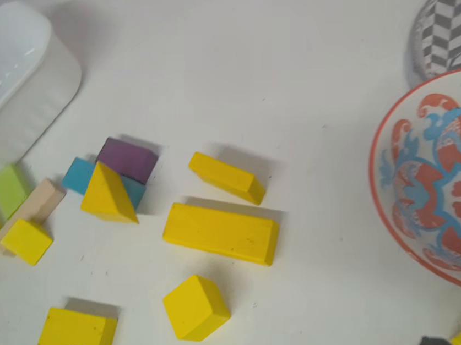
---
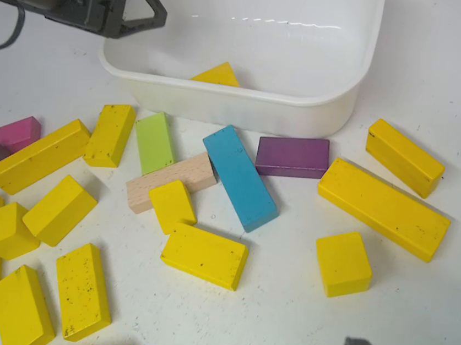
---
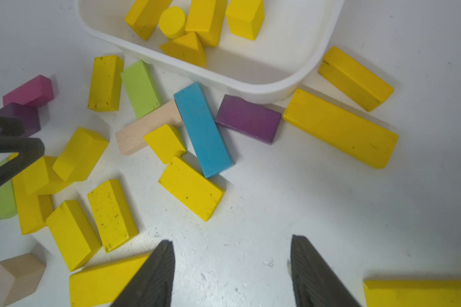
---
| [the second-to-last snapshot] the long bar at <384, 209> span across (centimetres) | 3.3 |
